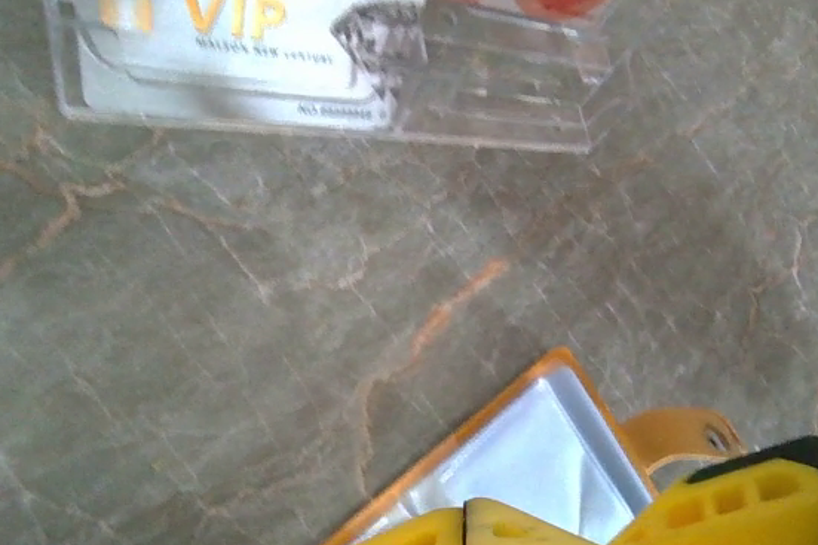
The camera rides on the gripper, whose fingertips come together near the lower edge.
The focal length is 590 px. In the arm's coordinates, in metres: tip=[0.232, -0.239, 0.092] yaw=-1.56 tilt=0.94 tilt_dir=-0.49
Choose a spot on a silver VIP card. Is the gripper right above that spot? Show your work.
Silver VIP card: pixel (238, 39)
Spot straight below the gripper: (314, 527)
Error right in the picture ≈ -0.041 m
Error up in the picture ≈ 0.127 m
Picture right, in the arm's axes = (cos(yaw), sin(yaw)) = (cos(-1.56), sin(-1.56)) = (0.011, -1.000)
Picture up, in the arm's axes = (-sin(yaw), cos(yaw)) = (1.000, 0.011)
Move = error right * picture right + error up * picture up = -0.041 * (0.011, -1.000) + 0.127 * (1.000, 0.011) = (0.127, 0.042) m
Goal = tip + move = (0.232, -0.239) + (0.127, 0.042) = (0.359, -0.197) m
Distance to move = sqrt(0.127^2 + 0.042^2) = 0.134 m
Lined up (within 0.02 m)? 0.134 >= 0.02, so no
